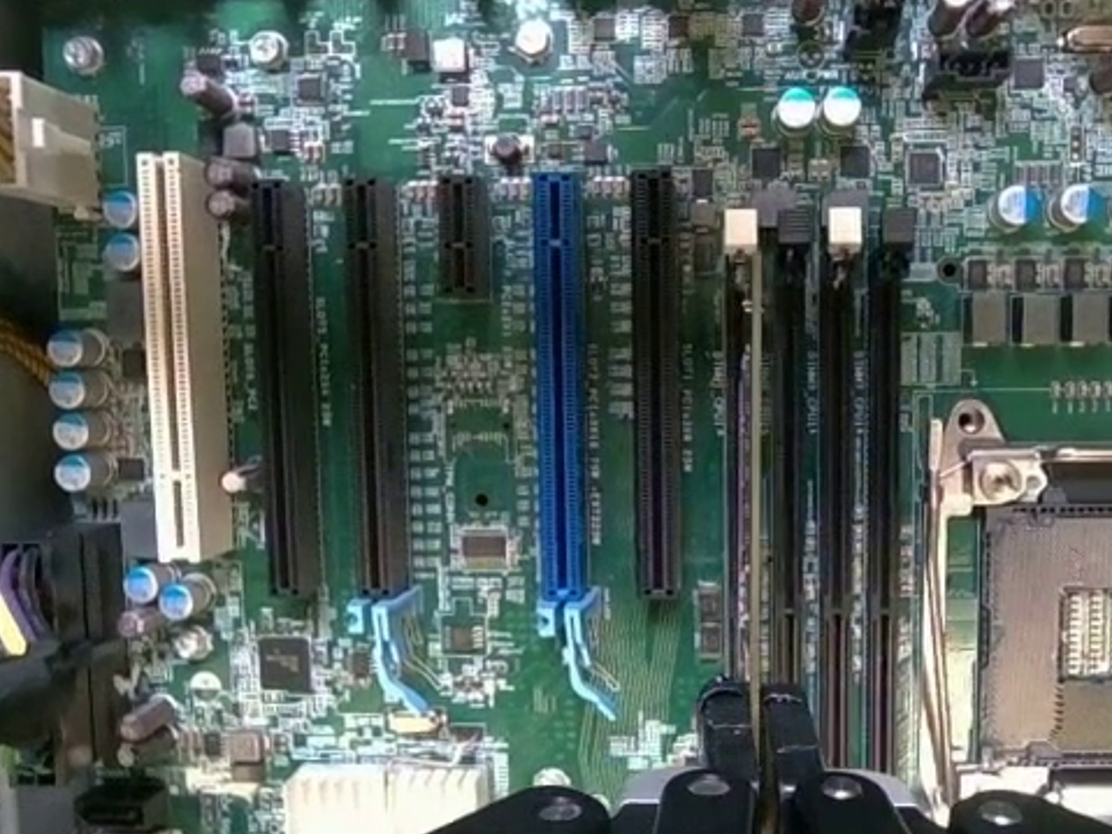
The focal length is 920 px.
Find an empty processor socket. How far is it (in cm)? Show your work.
Position in the image: (1096, 619)
Edges: (1097, 757), (1101, 506)
Apparent span = √((1101 - 1097)² + (757 - 506)²) = 251 px
Physical span ≈ 5.6 cm
Depth = focal length × physical span / apparent span = 920 × 5.6 / 251 = 20.5 cm
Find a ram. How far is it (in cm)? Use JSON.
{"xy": [751, 479], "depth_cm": 19.7}
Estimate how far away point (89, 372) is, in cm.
20.1
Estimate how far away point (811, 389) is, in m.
0.197
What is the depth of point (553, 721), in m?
0.208
